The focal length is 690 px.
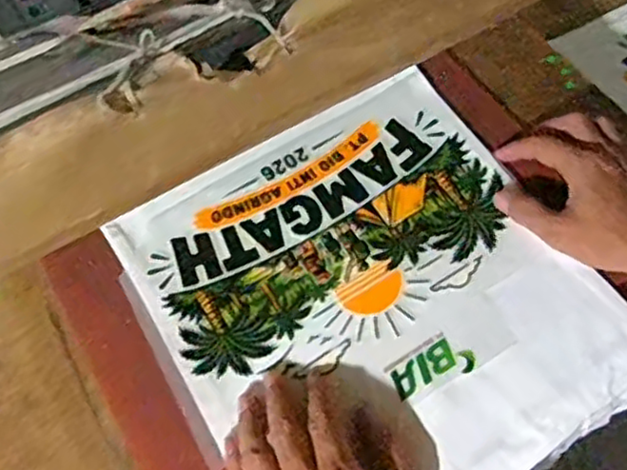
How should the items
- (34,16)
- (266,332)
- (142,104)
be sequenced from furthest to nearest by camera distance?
(34,16), (266,332), (142,104)

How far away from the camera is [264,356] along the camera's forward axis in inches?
20.24

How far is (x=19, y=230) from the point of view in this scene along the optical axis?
0.273 meters

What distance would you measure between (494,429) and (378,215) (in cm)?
18.5

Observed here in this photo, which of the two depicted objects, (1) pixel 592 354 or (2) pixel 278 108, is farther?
(1) pixel 592 354

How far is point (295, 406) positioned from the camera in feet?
1.553

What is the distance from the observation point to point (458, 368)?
48.4cm

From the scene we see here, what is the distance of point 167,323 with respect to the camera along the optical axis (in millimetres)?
535

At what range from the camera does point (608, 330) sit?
476 mm

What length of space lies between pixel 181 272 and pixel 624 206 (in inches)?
13.18

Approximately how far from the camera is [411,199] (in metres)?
0.551

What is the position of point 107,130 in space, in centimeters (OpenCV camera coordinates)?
(-7.0, -3.7, 25.1)

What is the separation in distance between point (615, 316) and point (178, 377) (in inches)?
12.47

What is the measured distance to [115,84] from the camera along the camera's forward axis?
243 mm

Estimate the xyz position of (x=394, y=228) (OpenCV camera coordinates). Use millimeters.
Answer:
(65, -5, 540)

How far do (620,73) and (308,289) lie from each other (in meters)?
0.485

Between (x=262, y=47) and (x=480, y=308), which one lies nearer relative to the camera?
(x=262, y=47)

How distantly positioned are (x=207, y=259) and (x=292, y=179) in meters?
0.095

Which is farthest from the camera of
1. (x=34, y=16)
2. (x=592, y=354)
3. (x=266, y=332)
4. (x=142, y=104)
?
(x=34, y=16)

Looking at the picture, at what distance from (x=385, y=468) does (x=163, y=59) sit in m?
0.306

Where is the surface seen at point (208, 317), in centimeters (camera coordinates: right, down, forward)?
(-7.5, 6.0, 53.4)

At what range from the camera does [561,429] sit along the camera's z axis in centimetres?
46.3

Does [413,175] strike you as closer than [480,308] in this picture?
No
